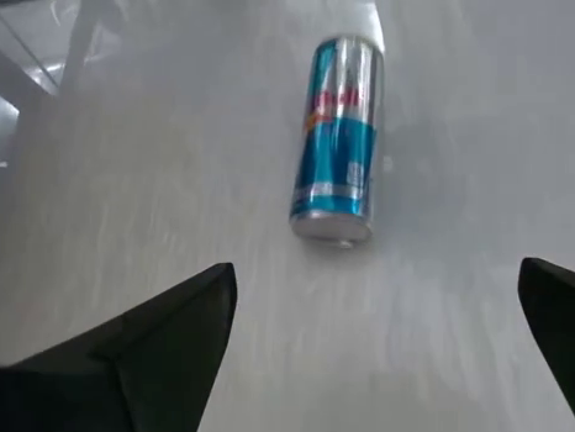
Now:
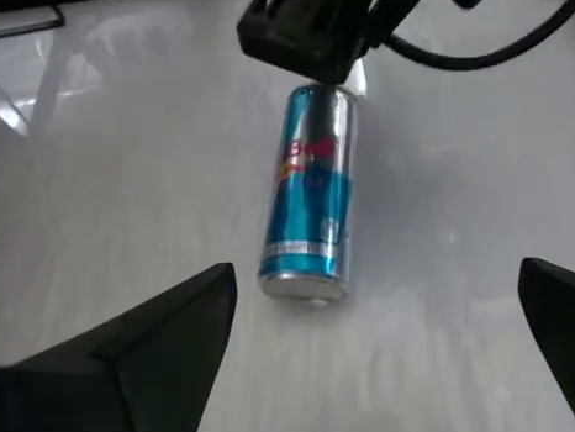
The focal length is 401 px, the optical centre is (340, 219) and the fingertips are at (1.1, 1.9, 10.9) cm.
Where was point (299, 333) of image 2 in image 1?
[325, 275]
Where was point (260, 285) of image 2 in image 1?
[291, 225]
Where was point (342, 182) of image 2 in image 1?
[366, 130]
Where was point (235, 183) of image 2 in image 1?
[262, 134]
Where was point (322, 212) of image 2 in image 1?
[348, 158]
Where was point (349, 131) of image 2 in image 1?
[373, 82]
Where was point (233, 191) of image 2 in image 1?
[261, 143]
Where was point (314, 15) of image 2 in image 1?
out of view
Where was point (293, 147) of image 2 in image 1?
[319, 99]
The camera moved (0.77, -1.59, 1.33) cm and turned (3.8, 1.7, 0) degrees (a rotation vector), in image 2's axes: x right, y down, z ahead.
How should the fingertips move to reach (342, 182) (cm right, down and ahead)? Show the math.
Same point in image 1: (366, 130)
Lens distortion: small
With the camera's turn undone = (366, 130) rotated by (-3.8, -1.7, 0) degrees = (354, 158)
Shift in y = 158 - 182 = -24 px
Pixels from centre = 158 - 219 = -61 px
Depth = (focal length * move down - pixels from centre * move ahead) / shift = (401 * (-1.59) - (-61) * 1.33) / (-24) = (-637.59 - (-81.13)) / (-24) = -556.46 / (-24) = 23.2 cm
Right of the camera = (x - centre x) * depth / focal length = (342 - 340) * 23.2 / 401 = 0.1 cm
Down from the camera = (y - centre y) * depth / focal length = (182 - 219) * 23.2 / 401 = -2.1 cm
Offset = (right, down, depth) - fingertips = (0.1, -2.1, 23.2) - (1.1, 1.9, 10.9) = (-1.0, -4.0, 12.3) cm
Between the fingers? no
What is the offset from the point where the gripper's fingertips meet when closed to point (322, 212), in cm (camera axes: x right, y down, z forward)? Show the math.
Same point in image 1: (348, 158)
Lens distortion: small
With the camera's turn undone = (348, 158) rotated by (-3.8, -1.7, 0) degrees = (336, 185)
Shift in y = 185 - 212 = -27 px
Pixels from centre = 185 - 219 = -34 px
Depth = (focal length * move down - pixels from centre * move ahead) / shift = (401 * (-1.59) - (-34) * 1.33) / (-27) = (-637.59 - (-45.22)) / (-27) = -592.37 / (-27) = 21.9 cm
Right of the camera = (x - centre x) * depth / focal length = (322 - 340) * 21.9 / 401 = -1.0 cm
Down from the camera = (y - centre y) * depth / focal length = (212 - 219) * 21.9 / 401 = -0.4 cm
Offset = (right, down, depth) - fingertips = (-1.0, -0.4, 21.9) - (1.1, 1.9, 10.9) = (-2.1, -2.3, 11.0) cm
Between the fingers? no
